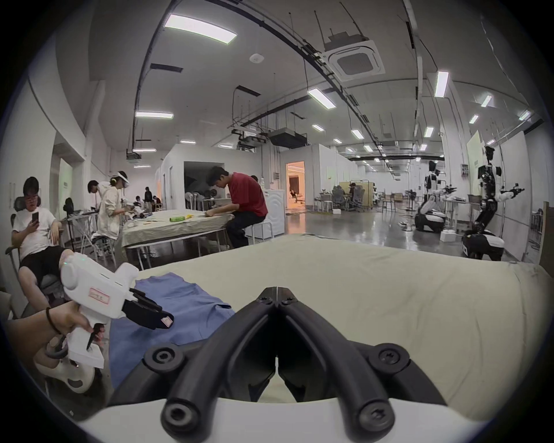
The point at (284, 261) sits 0.7 m from the camera.
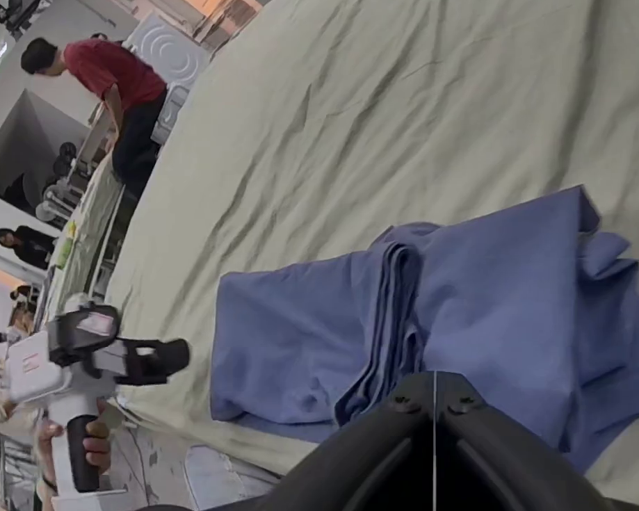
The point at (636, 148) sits 0.2 m from the camera.
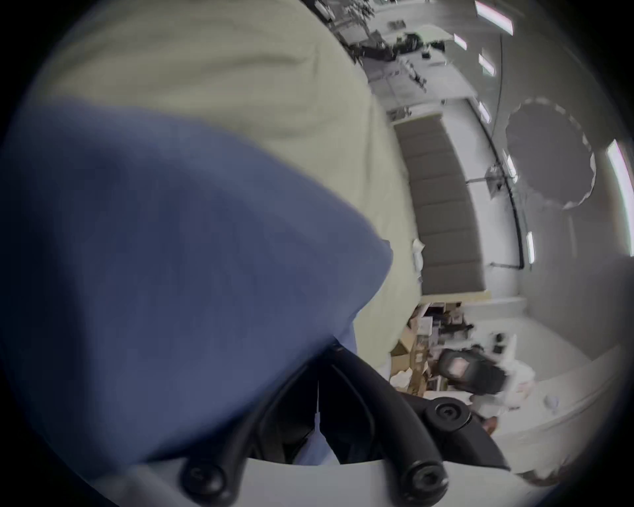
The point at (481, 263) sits 0.7 m from the camera.
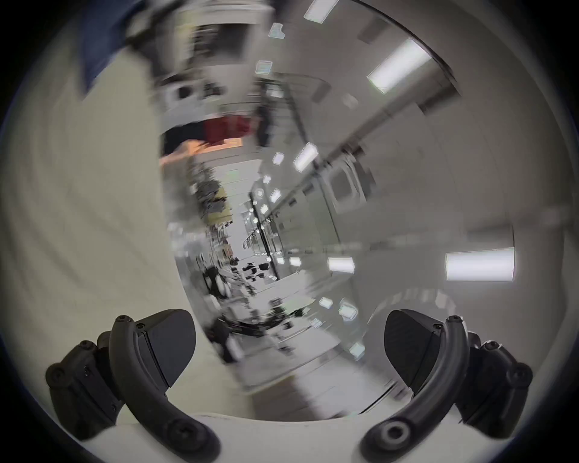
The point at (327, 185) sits 3.9 m from the camera.
